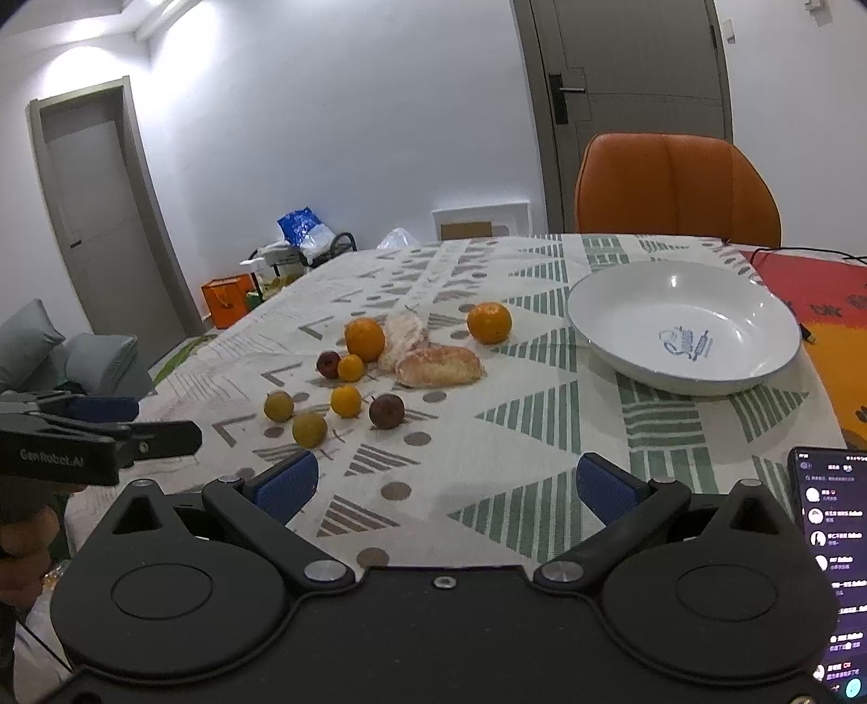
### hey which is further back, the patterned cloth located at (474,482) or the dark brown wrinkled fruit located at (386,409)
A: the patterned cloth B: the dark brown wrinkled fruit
B

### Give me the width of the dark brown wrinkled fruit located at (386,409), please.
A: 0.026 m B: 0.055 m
A

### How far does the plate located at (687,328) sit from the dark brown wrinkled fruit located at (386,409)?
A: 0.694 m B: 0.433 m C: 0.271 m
C

